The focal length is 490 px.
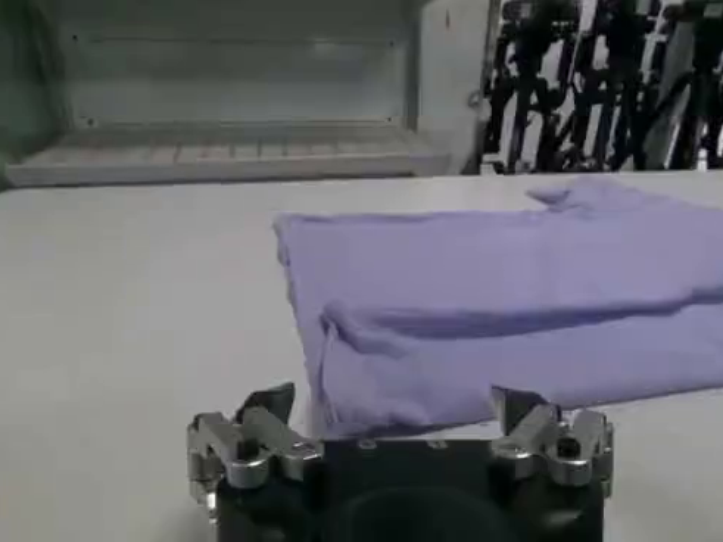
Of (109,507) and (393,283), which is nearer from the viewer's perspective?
(109,507)

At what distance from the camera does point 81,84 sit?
120.7 cm

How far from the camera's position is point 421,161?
3.514 feet

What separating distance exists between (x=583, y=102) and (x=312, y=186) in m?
0.90

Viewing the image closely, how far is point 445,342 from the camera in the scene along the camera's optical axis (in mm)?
333

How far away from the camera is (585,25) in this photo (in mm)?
1171

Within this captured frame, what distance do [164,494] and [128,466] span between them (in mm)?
27

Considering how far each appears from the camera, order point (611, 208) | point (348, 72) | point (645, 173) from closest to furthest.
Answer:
point (611, 208), point (645, 173), point (348, 72)

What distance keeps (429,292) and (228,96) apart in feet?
3.59

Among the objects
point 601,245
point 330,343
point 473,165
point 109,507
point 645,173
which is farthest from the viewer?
point 473,165

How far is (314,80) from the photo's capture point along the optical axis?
131.7cm

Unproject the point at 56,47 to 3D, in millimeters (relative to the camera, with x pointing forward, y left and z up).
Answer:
(1164, 731, 534)

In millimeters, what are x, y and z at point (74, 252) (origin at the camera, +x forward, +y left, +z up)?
(449, 266, 17)

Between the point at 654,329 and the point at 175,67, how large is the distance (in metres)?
1.25

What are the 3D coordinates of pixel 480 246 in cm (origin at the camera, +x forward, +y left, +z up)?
(48.3, -11.8, 2.4)

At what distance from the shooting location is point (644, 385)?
29.2cm

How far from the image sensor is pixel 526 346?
32.8cm

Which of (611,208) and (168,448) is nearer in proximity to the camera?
(168,448)

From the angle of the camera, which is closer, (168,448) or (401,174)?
(168,448)

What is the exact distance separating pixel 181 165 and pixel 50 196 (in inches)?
16.64

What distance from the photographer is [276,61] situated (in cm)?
127.7

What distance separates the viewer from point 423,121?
1.39 meters

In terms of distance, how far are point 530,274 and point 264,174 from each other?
723 mm
